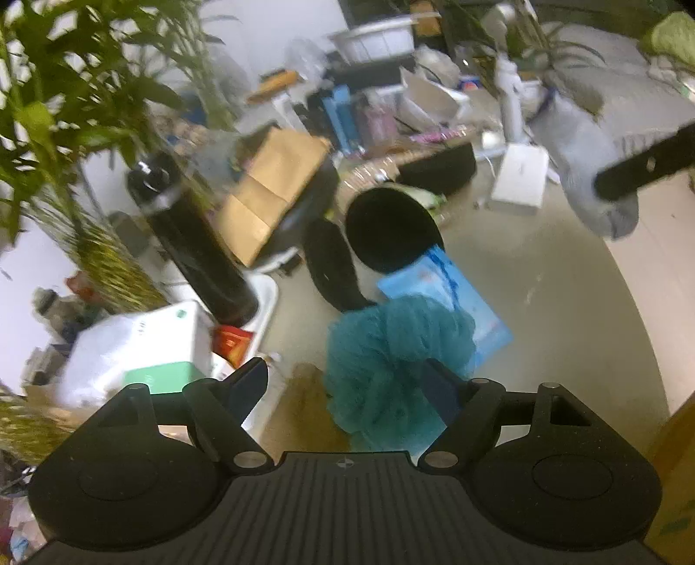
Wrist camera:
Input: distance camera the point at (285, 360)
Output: Approx. 35.2 centimeters
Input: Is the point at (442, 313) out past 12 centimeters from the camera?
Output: Yes
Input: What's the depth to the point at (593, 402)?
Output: Approx. 21.4 centimeters
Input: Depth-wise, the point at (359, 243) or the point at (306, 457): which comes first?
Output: The point at (306, 457)
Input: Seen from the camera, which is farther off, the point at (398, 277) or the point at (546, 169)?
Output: The point at (546, 169)
